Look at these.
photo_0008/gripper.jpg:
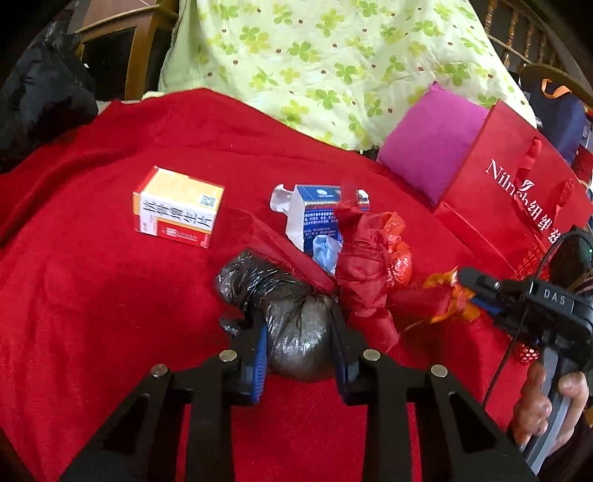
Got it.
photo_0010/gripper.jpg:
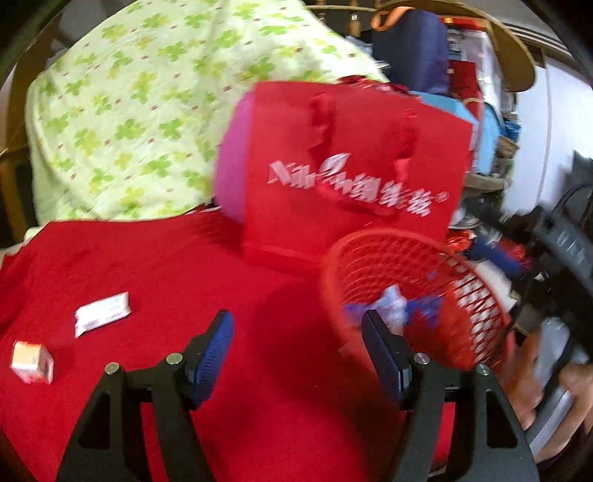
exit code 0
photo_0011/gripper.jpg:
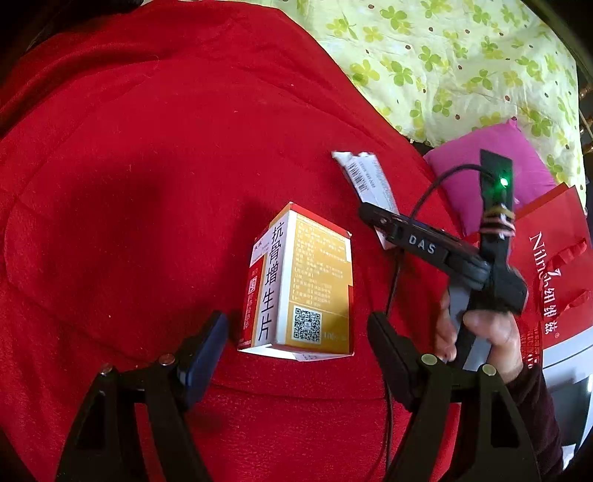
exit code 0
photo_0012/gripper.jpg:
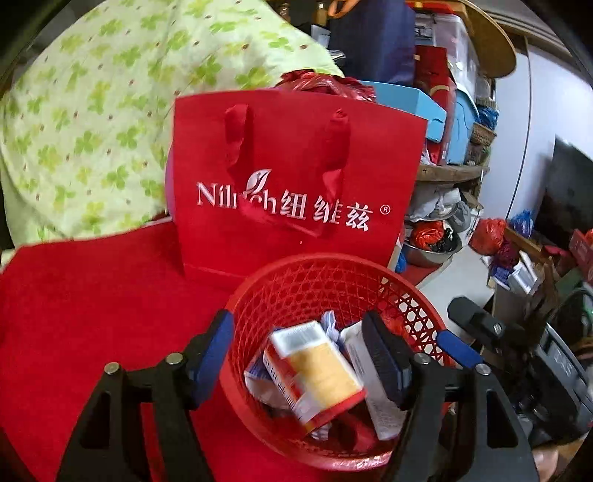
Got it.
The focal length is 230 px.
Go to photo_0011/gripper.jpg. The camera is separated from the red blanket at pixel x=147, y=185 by 5 inches.
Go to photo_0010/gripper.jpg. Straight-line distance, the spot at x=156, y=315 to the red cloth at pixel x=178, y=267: 5 inches.
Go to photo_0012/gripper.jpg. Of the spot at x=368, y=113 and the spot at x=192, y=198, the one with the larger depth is the spot at x=192, y=198.
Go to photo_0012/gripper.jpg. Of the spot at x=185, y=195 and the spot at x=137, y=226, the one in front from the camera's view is the spot at x=185, y=195.
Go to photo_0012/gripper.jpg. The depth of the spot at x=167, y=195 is 22 inches.
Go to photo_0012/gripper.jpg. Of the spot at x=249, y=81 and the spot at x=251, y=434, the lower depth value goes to the spot at x=251, y=434.
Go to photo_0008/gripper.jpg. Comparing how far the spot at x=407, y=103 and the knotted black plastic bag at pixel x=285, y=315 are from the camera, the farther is the spot at x=407, y=103.
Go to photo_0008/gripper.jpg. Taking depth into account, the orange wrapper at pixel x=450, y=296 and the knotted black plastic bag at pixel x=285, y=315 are 5 inches apart.
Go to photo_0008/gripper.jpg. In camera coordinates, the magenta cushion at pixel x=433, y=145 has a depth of 18 inches.
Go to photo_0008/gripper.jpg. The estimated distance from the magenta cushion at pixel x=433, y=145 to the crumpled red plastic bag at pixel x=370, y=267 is 21 inches.
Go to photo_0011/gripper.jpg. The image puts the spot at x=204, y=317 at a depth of 5 inches.
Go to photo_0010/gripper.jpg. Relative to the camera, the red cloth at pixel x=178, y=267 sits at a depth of 16 inches.
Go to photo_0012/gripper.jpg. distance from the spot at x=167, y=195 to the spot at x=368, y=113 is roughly 22 inches
